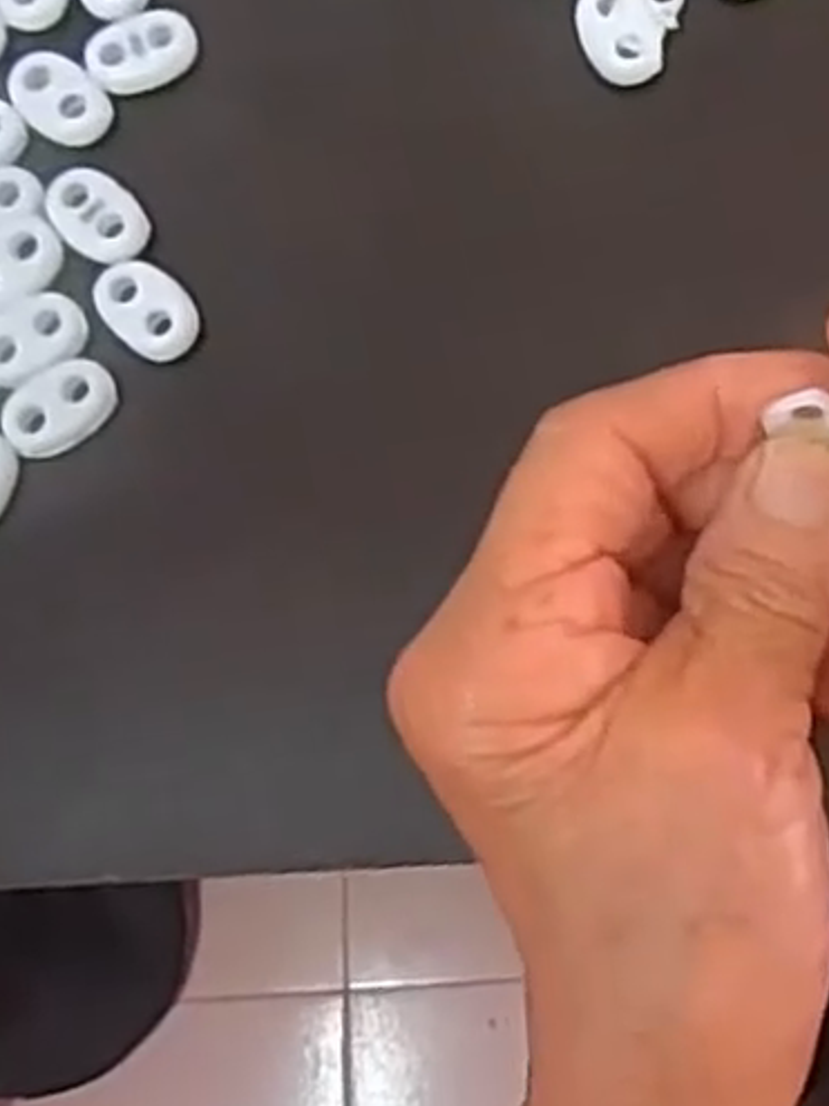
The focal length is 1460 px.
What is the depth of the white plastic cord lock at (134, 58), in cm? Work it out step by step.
Edges: (89, 74), (196, 32)
True size ≈ 2.4 cm
Size in the image = √((196 − 89)² + (74 − 32)²) = 115 px
Distance from the camera = focal length × true size / size in the image = 1460 × 2.4 / 115 = 30.5 cm
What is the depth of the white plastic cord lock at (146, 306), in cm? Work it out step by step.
Edges: (106, 269), (189, 352)
True size ≈ 2.3 cm
Size in the image = √((189 − 106)² + (352 − 269)²) = 117 px
Distance from the camera = focal length × true size / size in the image = 1460 × 2.3 / 117 = 28.7 cm
